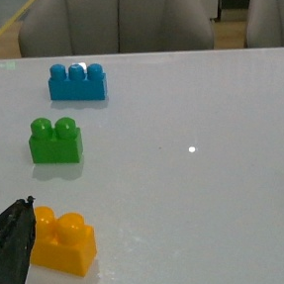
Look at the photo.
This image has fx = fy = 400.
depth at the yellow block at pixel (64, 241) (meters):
0.37
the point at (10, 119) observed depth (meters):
0.65
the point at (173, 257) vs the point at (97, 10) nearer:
point at (173, 257)
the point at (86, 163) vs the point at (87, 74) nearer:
point at (86, 163)
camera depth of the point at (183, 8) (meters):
0.95
